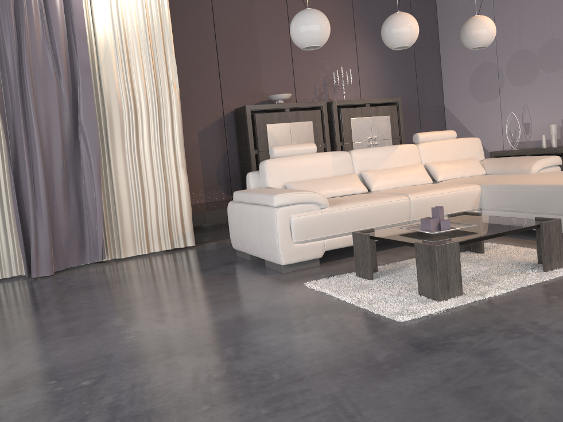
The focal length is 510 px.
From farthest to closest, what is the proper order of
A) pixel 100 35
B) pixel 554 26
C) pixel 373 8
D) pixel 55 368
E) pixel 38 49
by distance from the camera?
pixel 373 8 → pixel 554 26 → pixel 100 35 → pixel 38 49 → pixel 55 368

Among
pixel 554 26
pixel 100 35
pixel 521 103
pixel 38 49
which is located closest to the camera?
pixel 38 49

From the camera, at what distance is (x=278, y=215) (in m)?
3.30

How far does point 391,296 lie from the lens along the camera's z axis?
2616 millimetres

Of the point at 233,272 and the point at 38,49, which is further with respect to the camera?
the point at 38,49

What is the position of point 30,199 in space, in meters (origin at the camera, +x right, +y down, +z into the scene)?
(-1.96, -0.09, 3.95)

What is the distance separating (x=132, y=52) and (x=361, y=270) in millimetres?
2862

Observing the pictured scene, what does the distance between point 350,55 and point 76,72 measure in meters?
3.82

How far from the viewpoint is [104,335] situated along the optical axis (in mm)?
2476

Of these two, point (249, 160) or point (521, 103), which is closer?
point (249, 160)

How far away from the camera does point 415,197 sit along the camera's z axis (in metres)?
3.76

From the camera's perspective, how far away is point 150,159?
178 inches

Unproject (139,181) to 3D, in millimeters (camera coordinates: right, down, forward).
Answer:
(-1258, -263, 4492)

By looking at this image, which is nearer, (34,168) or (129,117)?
(34,168)

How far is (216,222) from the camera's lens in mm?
5005

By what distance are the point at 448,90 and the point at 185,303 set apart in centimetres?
586

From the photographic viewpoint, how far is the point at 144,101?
4476 mm

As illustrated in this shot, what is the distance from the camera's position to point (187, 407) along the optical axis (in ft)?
5.51

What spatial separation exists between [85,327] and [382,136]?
481 centimetres

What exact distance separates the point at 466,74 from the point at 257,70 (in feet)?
9.92

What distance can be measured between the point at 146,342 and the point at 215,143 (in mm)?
3928

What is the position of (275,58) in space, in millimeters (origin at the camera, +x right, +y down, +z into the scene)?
(-79, -1906, 6271)

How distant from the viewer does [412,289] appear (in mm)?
2674
